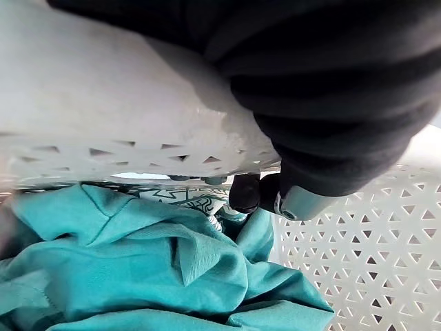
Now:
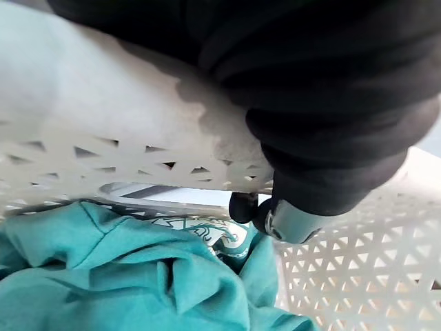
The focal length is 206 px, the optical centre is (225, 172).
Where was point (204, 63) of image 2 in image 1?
on the gripper
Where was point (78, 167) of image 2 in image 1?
moved
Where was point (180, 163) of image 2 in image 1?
moved
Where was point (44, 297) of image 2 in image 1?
out of view
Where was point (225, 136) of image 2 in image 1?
moved
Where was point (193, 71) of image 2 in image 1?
moved
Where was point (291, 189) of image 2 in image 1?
on the gripper
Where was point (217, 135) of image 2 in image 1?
moved
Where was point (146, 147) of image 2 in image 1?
moved
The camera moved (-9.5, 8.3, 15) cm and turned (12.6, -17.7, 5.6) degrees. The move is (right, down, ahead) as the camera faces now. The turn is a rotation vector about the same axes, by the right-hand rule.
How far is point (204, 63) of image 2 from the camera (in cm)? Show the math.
In image 1: it moves with the camera, so can't triangulate
Depth ≈ 5.7 cm
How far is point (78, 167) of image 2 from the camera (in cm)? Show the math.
In image 1: it moved, so can't triangulate
Depth ≈ 8.2 cm
